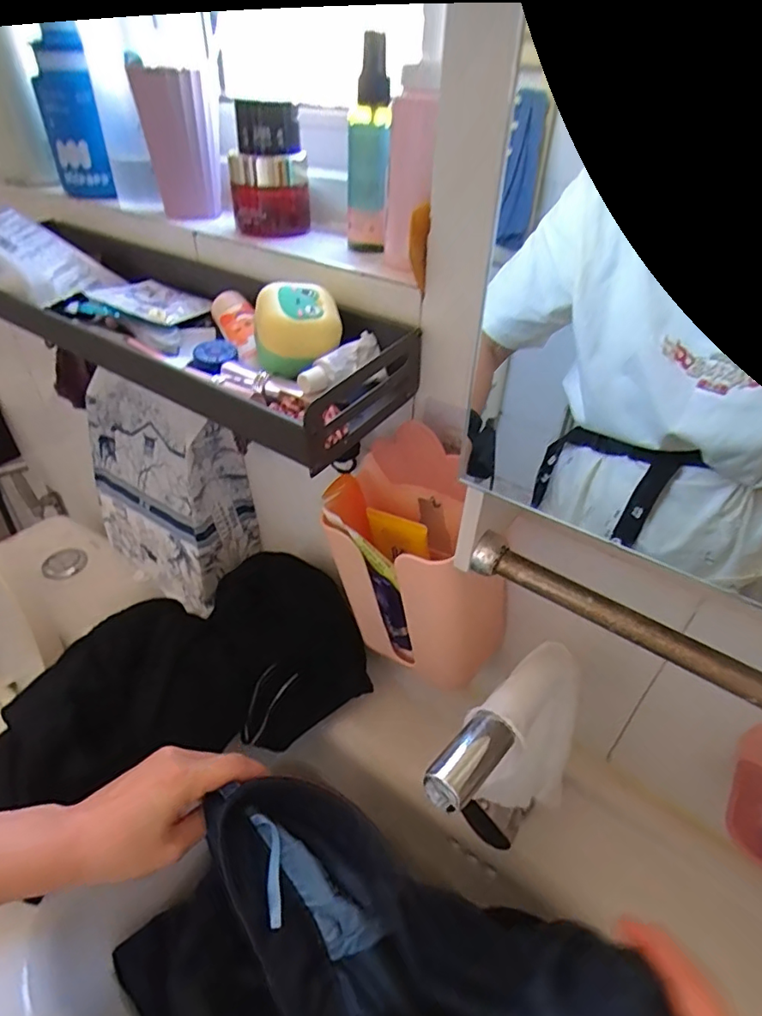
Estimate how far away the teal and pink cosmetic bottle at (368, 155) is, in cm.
42.3
